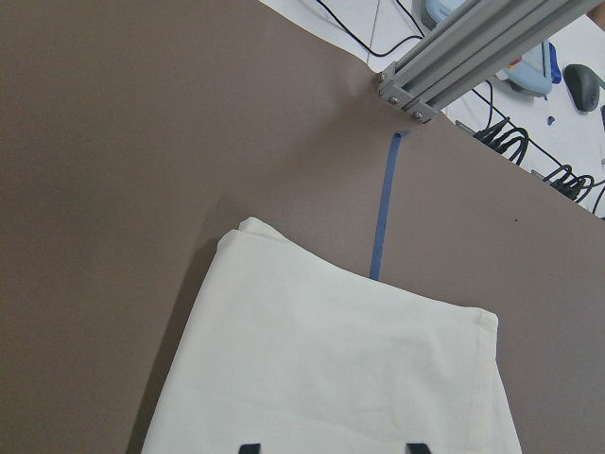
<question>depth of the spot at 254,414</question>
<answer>30.1 cm.</answer>
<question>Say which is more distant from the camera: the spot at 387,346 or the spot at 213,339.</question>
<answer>The spot at 387,346.</answer>
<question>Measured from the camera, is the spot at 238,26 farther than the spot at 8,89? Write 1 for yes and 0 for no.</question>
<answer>1</answer>
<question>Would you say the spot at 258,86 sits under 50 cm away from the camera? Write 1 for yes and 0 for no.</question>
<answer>1</answer>
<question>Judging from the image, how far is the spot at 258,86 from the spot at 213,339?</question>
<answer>21.7 cm.</answer>
